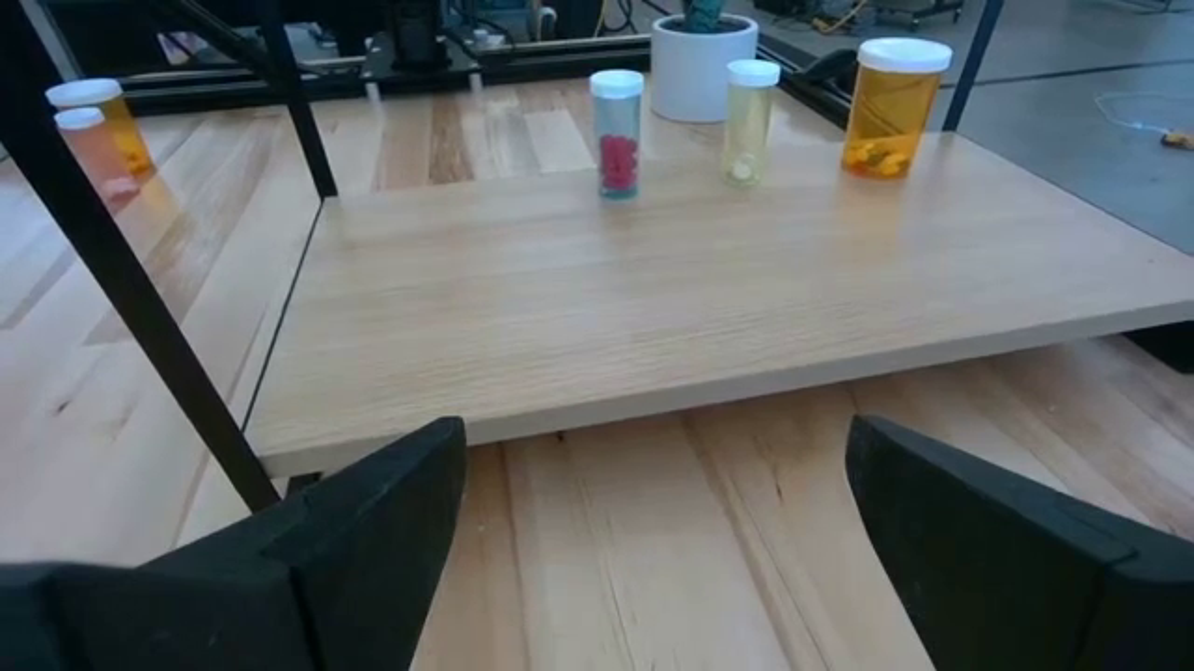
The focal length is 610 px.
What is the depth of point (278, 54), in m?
0.31
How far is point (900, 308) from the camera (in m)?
0.27
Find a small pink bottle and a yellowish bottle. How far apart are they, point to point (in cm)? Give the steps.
Small pink bottle: pixel (84, 131), depth ~ 43.4 cm
Yellowish bottle: pixel (752, 73), depth ~ 32.5 cm
Difference across the image ~ 45.7 cm
Depth difference = 43.4 - 32.5 = 10.9 cm
Distance = sqrt(difference across the image**2 + depth difference**2) = sqrt(45.7**2 + 10.9**2) = 47.0 cm
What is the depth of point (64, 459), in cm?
26.2
